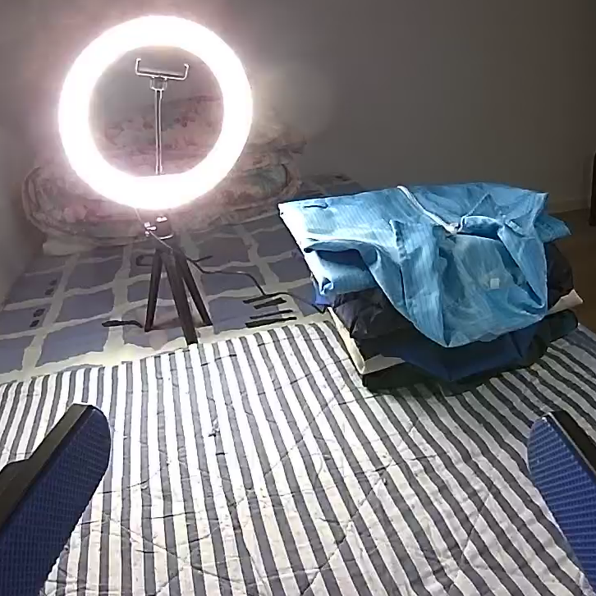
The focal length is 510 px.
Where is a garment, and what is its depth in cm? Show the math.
Pixel: (456, 254)
Opposite edges: (312, 271), (544, 260)
Apparent span = √((544 - 312)² + (271 - 260)²) = 232 px
Actual span ≈ 26.3 cm
Distance = focal length · actual span / apparent span = 510 · 26.3 / 232 = 57.8 cm
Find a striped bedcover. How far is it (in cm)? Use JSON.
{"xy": [295, 551], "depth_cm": 38.2}
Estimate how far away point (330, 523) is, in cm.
41.0
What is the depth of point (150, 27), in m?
0.55
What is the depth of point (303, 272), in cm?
95.6
